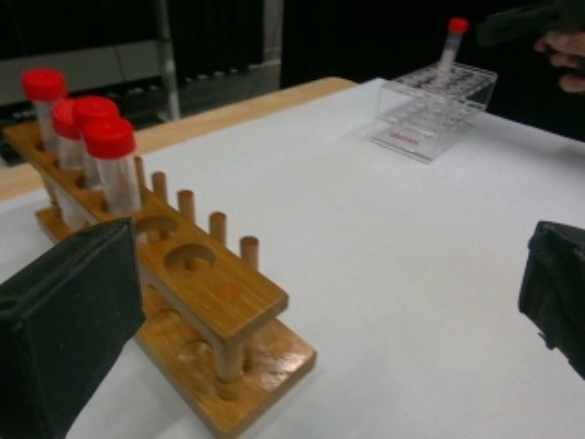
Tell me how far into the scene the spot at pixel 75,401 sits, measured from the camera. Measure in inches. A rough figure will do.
3 inches
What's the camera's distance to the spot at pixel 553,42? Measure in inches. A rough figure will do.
16 inches
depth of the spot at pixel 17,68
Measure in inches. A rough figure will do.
56 inches
